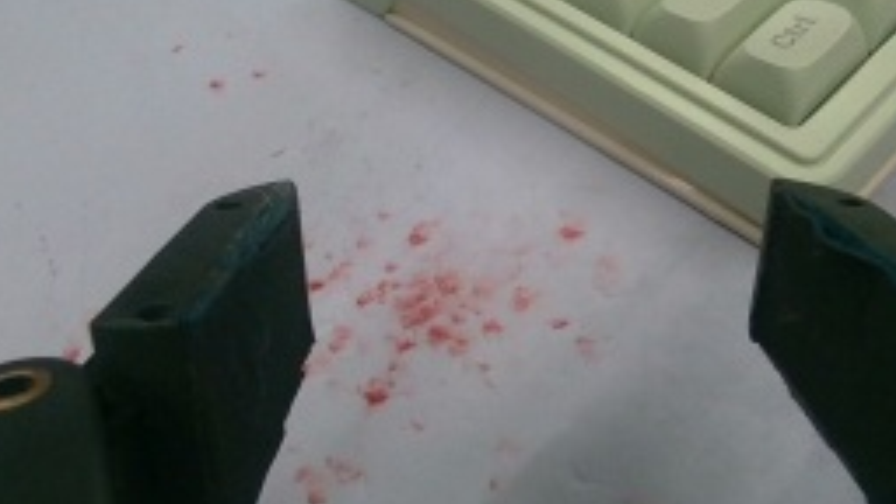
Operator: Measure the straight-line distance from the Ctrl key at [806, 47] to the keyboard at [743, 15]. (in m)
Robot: 0.014 m.
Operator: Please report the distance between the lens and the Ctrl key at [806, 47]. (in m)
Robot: 0.130 m.
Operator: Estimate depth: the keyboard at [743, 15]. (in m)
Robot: 0.138 m.
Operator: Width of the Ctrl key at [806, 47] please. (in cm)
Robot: 2.2 cm.
